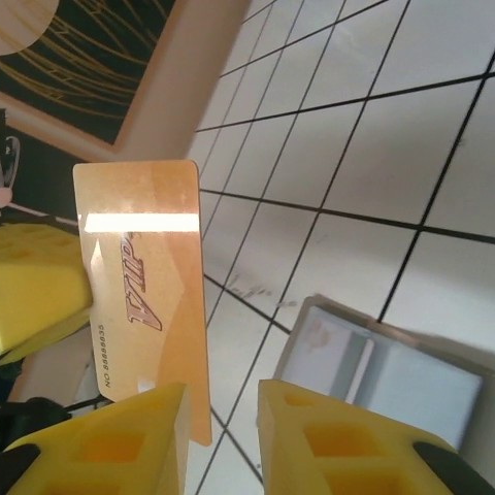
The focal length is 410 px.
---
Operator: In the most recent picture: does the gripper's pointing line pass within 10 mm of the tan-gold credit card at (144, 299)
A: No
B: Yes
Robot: A: No
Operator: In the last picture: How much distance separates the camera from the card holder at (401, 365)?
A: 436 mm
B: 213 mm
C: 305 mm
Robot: B: 213 mm
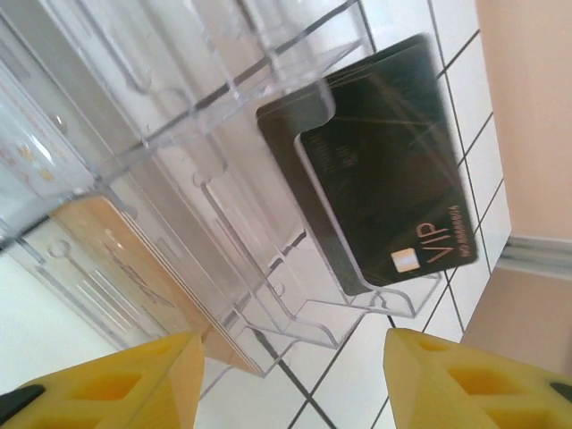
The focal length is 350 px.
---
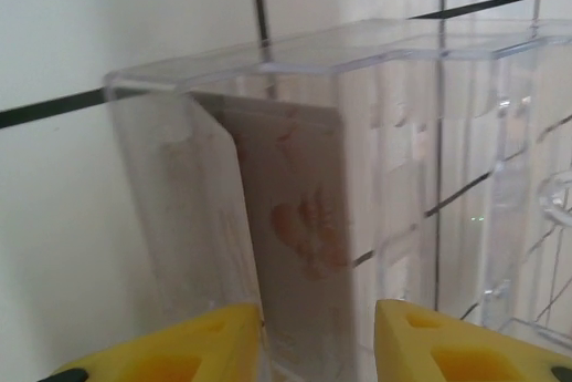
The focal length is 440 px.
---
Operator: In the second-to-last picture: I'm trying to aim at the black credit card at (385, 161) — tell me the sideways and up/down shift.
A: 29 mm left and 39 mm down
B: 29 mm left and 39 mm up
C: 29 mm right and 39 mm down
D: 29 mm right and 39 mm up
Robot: D: 29 mm right and 39 mm up
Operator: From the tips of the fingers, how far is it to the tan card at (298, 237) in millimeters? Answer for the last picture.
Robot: 24 mm
